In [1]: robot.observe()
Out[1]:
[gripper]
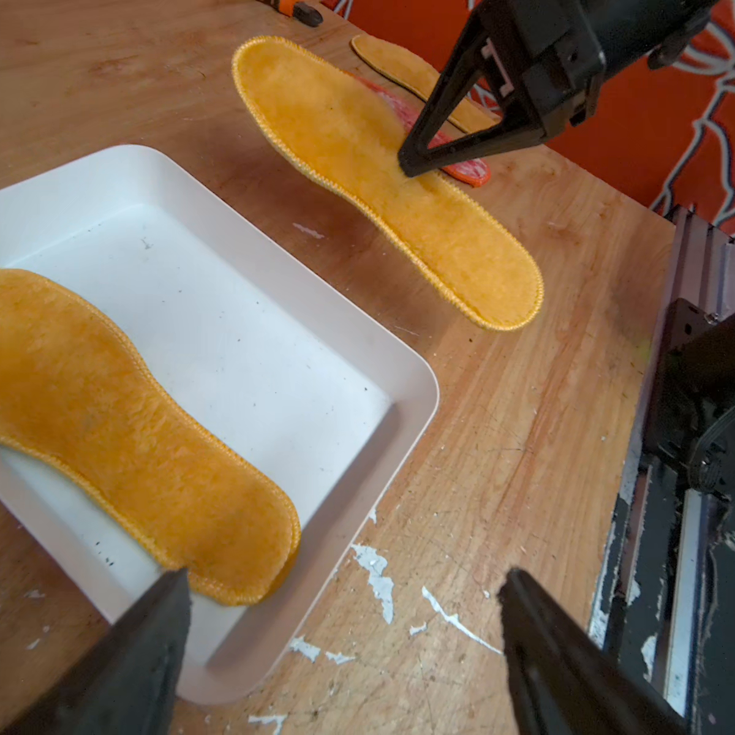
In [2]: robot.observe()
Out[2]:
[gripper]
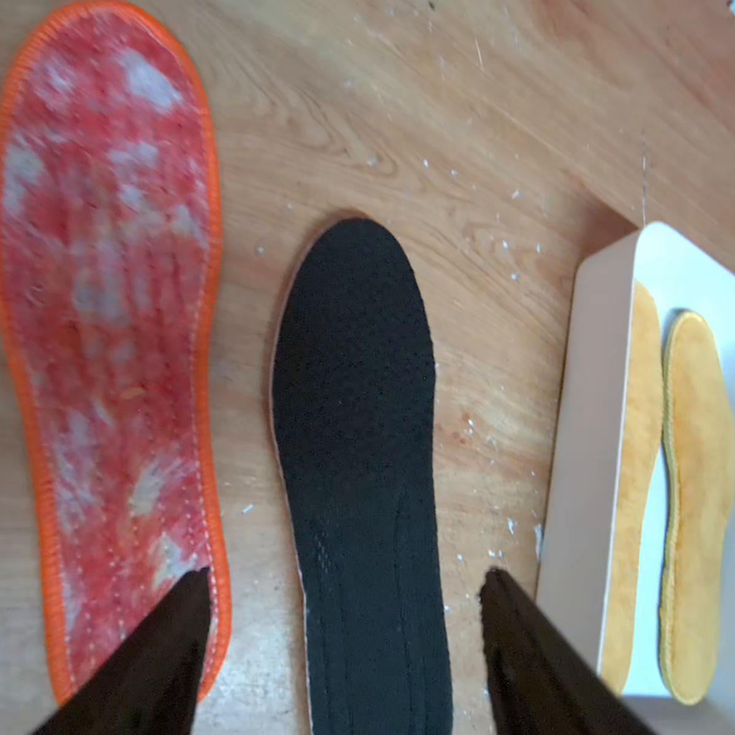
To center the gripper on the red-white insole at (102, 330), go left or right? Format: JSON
{"value": "left"}

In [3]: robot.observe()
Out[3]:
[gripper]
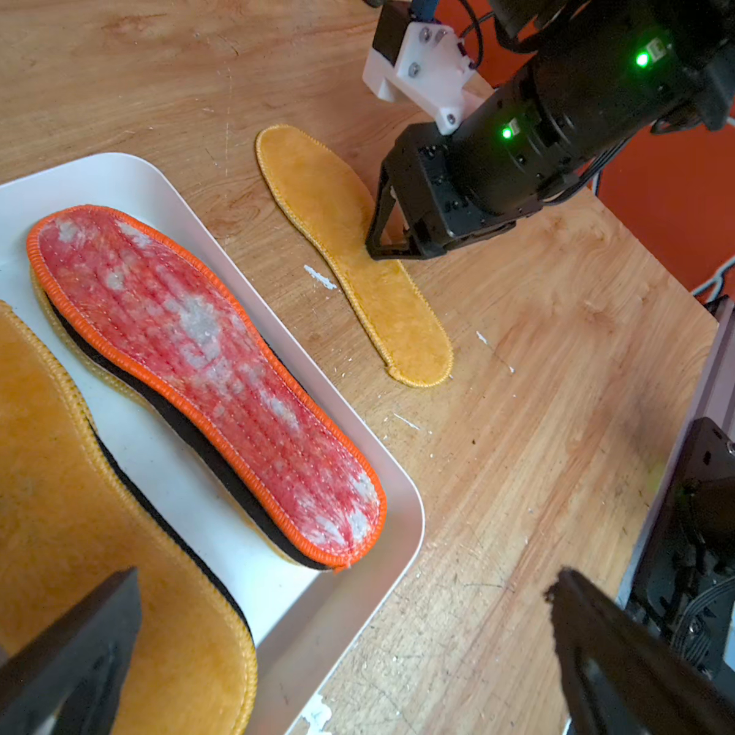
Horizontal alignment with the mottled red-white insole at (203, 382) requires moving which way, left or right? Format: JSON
{"value": "left"}

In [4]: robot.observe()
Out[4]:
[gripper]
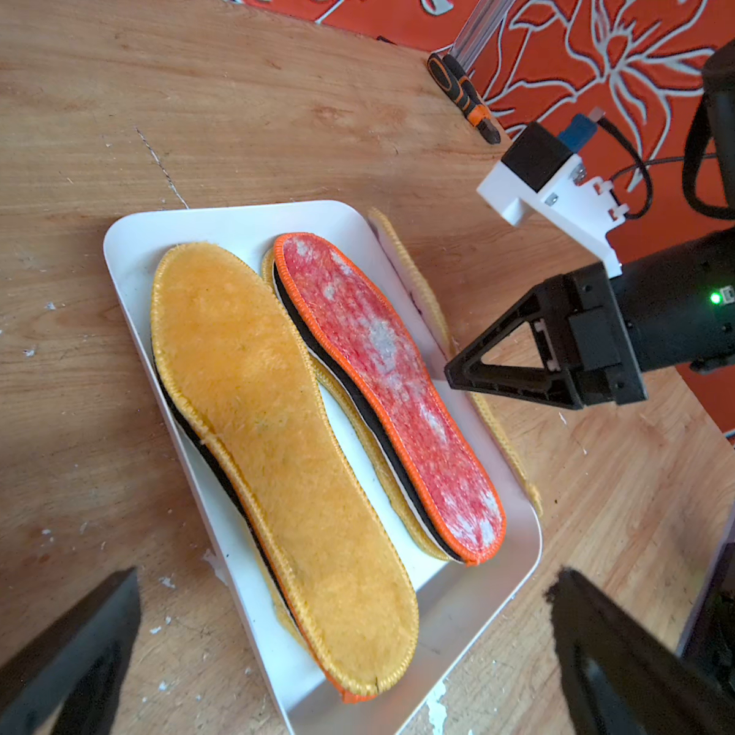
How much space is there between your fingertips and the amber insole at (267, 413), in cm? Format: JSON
{"value_cm": 12.6}

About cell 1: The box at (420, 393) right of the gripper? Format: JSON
{"value": true}

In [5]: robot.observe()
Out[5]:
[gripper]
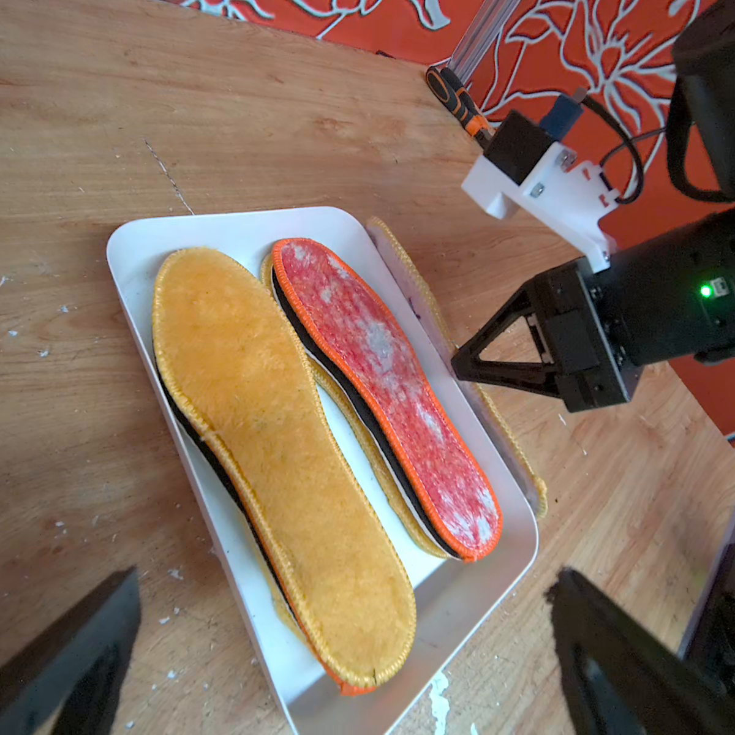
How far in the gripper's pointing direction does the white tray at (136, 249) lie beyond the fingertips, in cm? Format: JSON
{"value_cm": 17.8}

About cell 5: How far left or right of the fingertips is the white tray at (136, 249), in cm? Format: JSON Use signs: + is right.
{"right_cm": -11.8}

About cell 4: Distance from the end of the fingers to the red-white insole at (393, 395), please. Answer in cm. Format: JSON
{"value_cm": 18.0}

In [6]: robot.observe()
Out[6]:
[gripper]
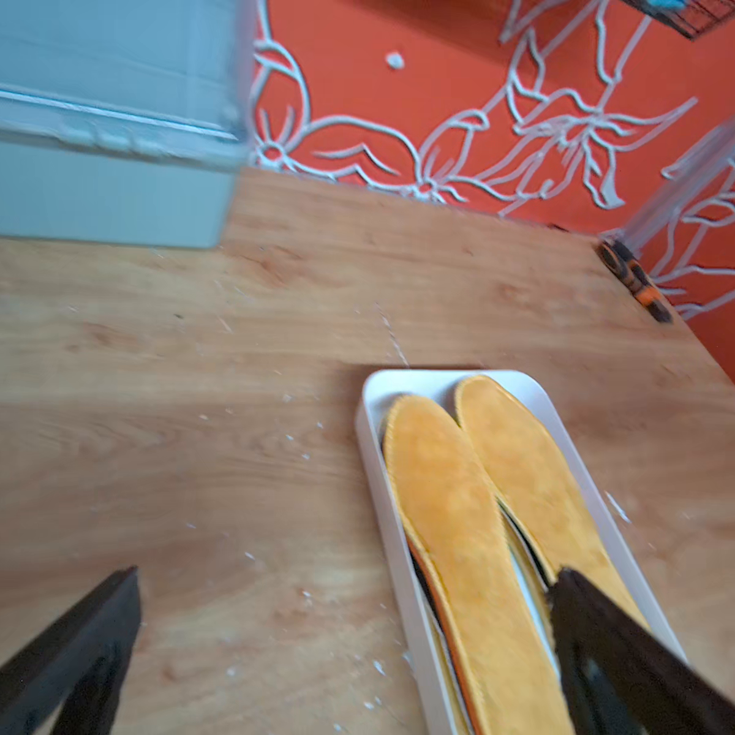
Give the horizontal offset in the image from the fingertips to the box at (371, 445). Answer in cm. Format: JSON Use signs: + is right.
{"right_cm": 2.3}

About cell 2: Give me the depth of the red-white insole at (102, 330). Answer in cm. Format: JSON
{"value_cm": 14.5}

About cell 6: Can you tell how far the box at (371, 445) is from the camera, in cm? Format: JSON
{"value_cm": 29.1}

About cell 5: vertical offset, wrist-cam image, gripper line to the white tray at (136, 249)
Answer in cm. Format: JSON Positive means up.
{"up_cm": 3.1}

